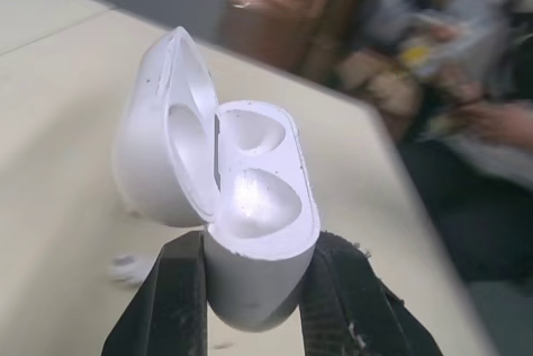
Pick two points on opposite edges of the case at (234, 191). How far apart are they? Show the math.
Physical span ≈ 4.6 cm
Edges: (137, 75), (303, 274)
Apparent span = √((303 − 137)² + (274 − 75)²) = 259 px
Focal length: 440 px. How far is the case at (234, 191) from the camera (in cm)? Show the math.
Distance = focal length × physical span / apparent span = 440 × 4.6 / 259 = 7.8 cm
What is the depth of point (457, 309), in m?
0.31
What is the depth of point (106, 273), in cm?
20.5
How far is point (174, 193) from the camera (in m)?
0.07
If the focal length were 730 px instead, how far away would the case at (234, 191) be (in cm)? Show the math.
Distance = focal length × physical span / apparent span = 730 × 4.6 / 259 = 13.0 cm
